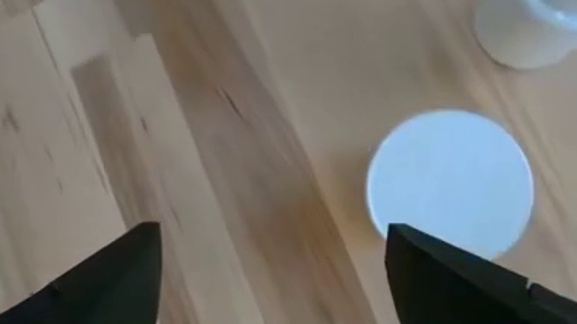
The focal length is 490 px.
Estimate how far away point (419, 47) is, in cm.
20.5
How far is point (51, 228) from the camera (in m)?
0.230
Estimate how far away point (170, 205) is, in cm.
22.0
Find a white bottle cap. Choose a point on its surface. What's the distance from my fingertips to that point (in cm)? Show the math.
Where the fingertips would meet: at (280, 242), depth ≈ 10.9 cm
White bottle cap: at (449, 184), depth ≈ 13.1 cm
Forward = object depth − fingertip depth = 13.1 − 10.9 = 2.2 cm
Right of the fingertips ≈ 4.8 cm
Down from the fingertips ≈ -1.2 cm
Straight-line distance = √(forward² + right² + down²) = √(2.2² + 4.8² + (-1.2)²) = 5.4 cm
